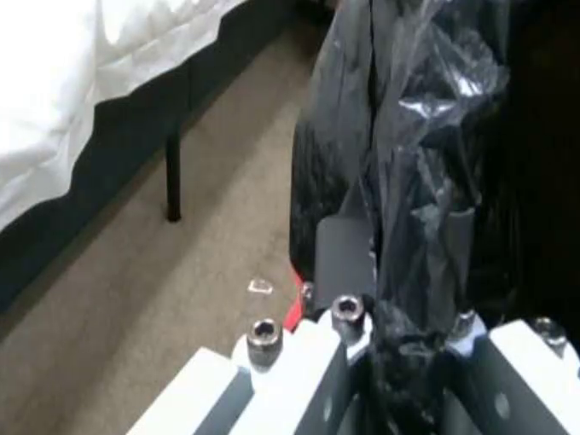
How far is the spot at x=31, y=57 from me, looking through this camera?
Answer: around 12.1 inches
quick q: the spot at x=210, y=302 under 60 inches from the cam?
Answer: yep
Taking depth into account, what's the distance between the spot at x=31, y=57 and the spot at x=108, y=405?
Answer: around 16.4 inches
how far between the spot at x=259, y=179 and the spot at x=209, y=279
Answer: around 9.6 inches
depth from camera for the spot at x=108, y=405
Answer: around 23.9 inches
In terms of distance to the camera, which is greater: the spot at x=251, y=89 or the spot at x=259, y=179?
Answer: the spot at x=251, y=89
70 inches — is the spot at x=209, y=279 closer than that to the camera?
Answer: yep
